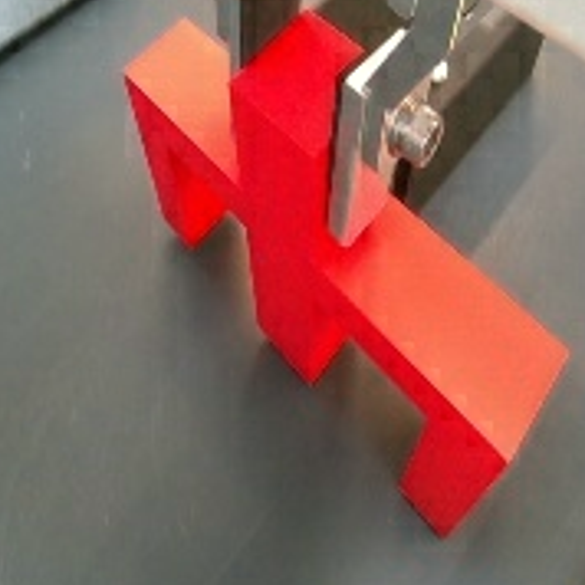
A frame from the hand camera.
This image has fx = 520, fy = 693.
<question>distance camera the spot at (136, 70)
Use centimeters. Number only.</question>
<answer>19.0</answer>
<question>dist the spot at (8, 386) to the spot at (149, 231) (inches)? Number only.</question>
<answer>3.1</answer>
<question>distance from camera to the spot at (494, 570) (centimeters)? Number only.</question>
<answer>18.1</answer>
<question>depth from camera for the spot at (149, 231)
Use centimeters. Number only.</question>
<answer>24.5</answer>
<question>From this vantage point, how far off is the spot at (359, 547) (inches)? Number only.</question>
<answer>7.3</answer>
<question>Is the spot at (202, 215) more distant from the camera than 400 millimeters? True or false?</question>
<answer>False</answer>
